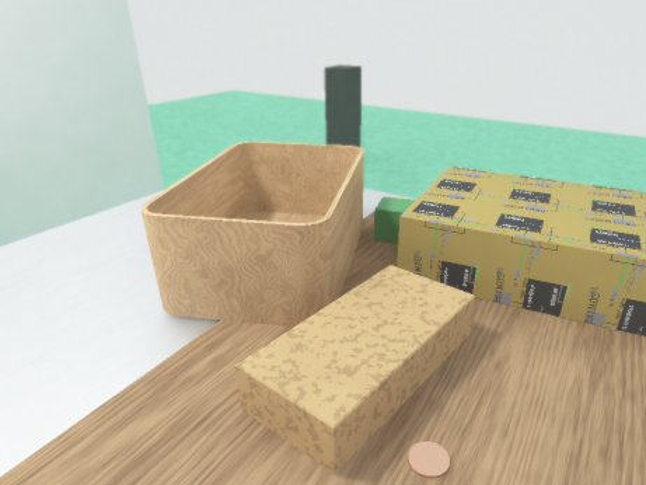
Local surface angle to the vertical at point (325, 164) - 0°
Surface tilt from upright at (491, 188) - 90°
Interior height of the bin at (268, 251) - 6 centimetres
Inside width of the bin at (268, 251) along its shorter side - 11 centimetres
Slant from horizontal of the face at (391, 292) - 0°
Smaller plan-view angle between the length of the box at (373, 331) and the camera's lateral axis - 48°
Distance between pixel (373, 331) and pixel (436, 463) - 7 centimetres
